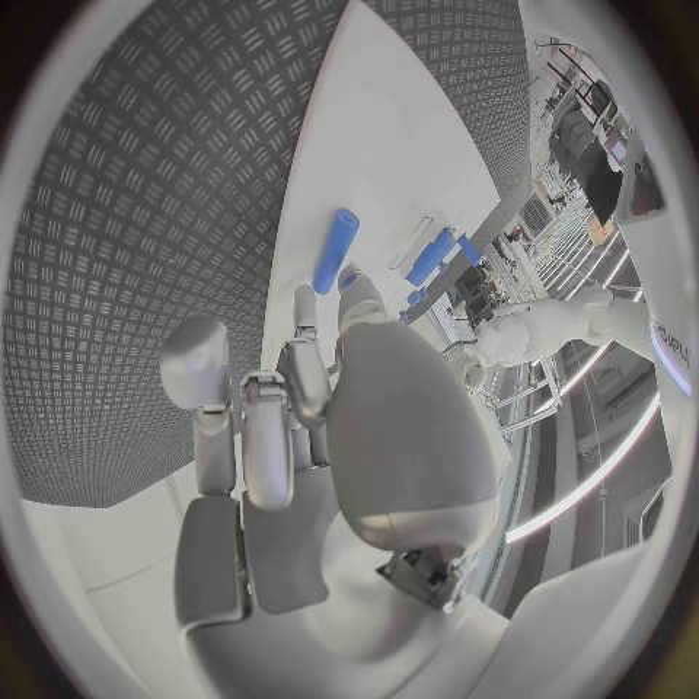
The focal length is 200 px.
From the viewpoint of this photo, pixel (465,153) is 11 centimetres away.
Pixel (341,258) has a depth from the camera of 12 centimetres.
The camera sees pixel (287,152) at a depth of 7 centimetres.
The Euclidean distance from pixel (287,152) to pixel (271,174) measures 1 centimetre.
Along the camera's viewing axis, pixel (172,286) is 8 centimetres out.
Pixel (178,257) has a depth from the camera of 7 centimetres.
